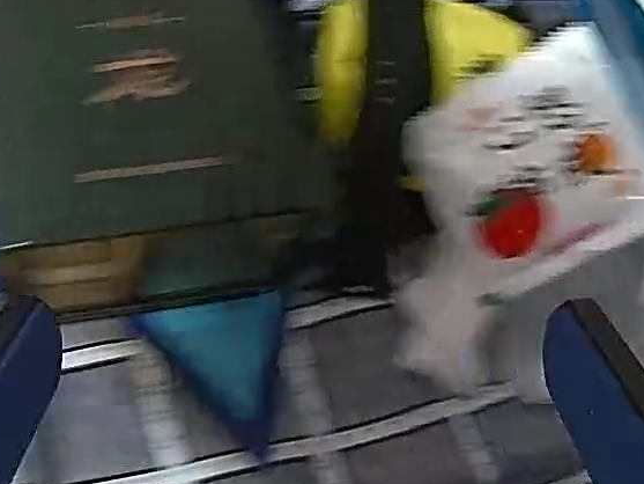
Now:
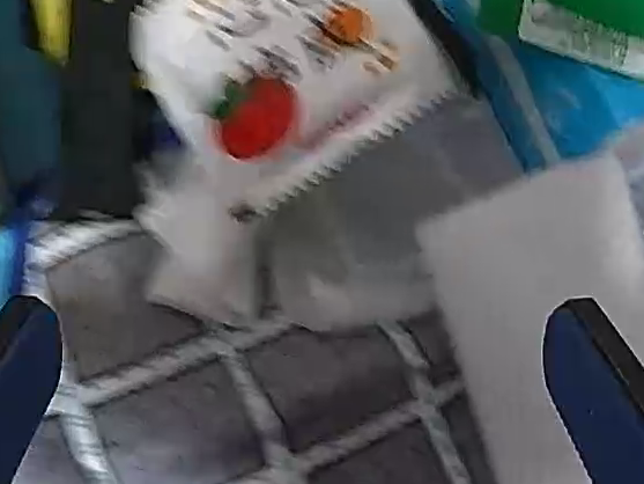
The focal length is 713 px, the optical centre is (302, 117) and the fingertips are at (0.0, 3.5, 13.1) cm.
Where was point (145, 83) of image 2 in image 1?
[412, 183]
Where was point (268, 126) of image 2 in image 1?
[524, 231]
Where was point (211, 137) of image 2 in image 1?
[473, 234]
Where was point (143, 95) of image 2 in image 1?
[408, 193]
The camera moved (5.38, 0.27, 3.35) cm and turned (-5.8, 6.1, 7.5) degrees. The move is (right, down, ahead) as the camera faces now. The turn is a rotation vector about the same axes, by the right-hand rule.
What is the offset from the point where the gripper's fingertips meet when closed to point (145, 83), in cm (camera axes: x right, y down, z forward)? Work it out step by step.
Match in image 1: (412, 183)
Lens distortion: small
Without the rotation = (412, 183) rotated by (5.8, -6.1, -7.5) degrees = (338, 101)
Disparity in x = 338 - 145 = 193 px
Pixels from centre = 338 - 302 = 36 px
Depth = (focal length * move right - pixels from centre * move ahead) / disparity = (713 * 5.38 - 36 * 3.35) / 193 = (3835.94 - 120.6) / 193 = 3715.34 / 193 = 19.3 cm
Right of the camera = (x - centre x) * depth / focal length = (145 - 302) * 19.3 / 713 = -4.2 cm
Down from the camera = (y - centre y) * depth / focal length = (83 - 117) * 19.3 / 713 = -0.9 cm
From the fingertips = (right, down, depth) - fingertips = (-4.2, -0.9, 19.3) - (0.0, 3.5, 13.1) = (-4.2, -4.4, 6.2) cm
Between the fingers? no
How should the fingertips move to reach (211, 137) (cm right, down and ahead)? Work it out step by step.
Match in image 1: (473, 234)
Lens distortion: small
Without the rotation = (473, 234) rotated by (5.8, -6.1, -7.5) degrees = (402, 142)
Disparity in x = 402 - 211 = 191 px
Pixels from centre = 402 - 302 = 100 px
Depth = (focal length * move right - pixels from centre * move ahead) / disparity = (713 * 5.38 - 100 * 3.35) / 191 = (3835.94 - 335) / 191 = 3500.94 / 191 = 18.3 cm
Right of the camera = (x - centre x) * depth / focal length = (211 - 302) * 18.3 / 713 = -2.3 cm
Down from the camera = (y - centre y) * depth / focal length = (137 - 117) * 18.3 / 713 = 0.5 cm
From the fingertips = (right, down, depth) - fingertips = (-2.3, 0.5, 18.3) - (0.0, 3.5, 13.1) = (-2.3, -3.0, 5.2) cm
Between the fingers? no
